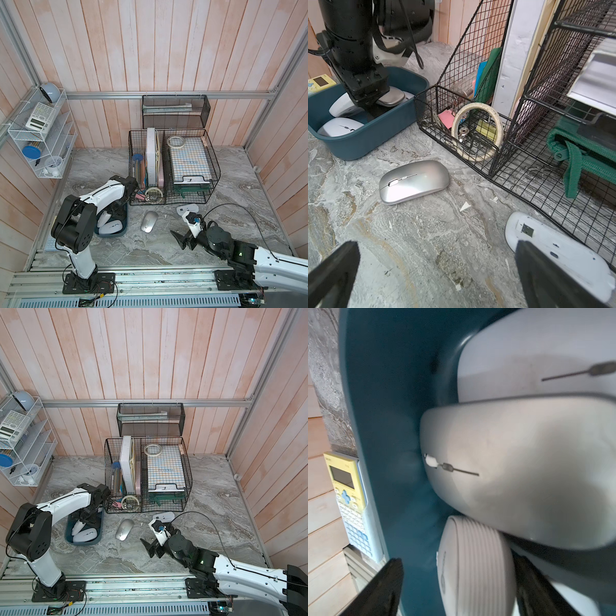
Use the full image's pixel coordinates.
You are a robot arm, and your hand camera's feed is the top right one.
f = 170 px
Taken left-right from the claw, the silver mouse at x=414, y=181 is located 4.1cm to the left.
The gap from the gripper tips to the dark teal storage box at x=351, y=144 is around 25.4cm.
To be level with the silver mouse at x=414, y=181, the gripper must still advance 15.5cm.
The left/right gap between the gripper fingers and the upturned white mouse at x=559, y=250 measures 14.0cm to the right.
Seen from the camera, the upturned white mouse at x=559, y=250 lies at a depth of 20.1cm.
